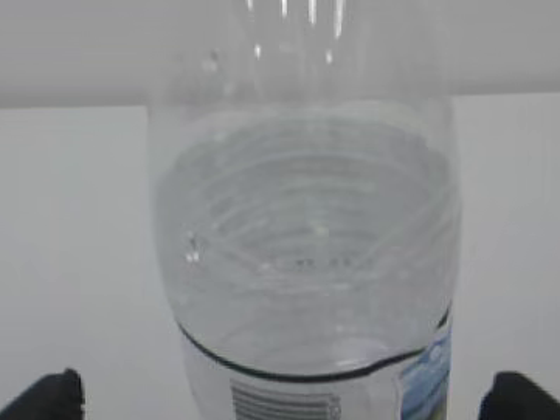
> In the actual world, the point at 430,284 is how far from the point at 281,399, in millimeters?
The actual distance between the point at 430,284 and the point at 281,399 is close to 217 millimetres.
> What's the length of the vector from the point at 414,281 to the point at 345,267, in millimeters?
The distance of the point at 414,281 from the point at 345,267 is about 230 millimetres.
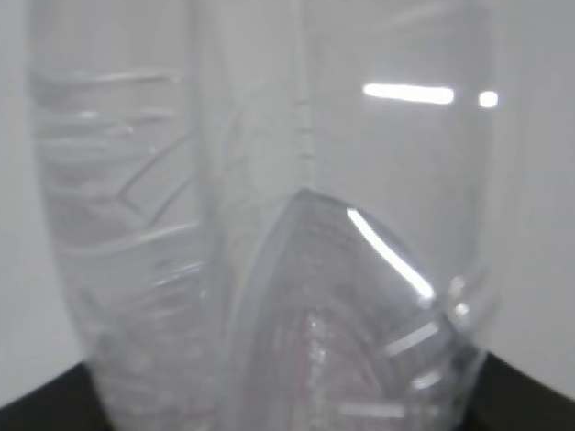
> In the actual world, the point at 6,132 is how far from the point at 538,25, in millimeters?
The actual distance between the point at 6,132 and the point at 538,25 is close to 371 millimetres.
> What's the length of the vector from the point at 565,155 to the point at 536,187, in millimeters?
The distance of the point at 565,155 from the point at 536,187 is about 27 millimetres.
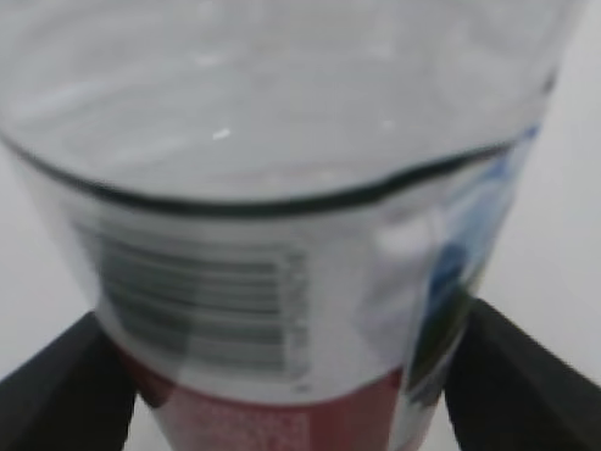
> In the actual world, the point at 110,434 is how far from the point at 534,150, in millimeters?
The actual distance between the point at 110,434 and the point at 534,150 is close to 185 millimetres.
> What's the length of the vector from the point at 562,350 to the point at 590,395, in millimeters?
The distance of the point at 562,350 from the point at 590,395 is about 99 millimetres.
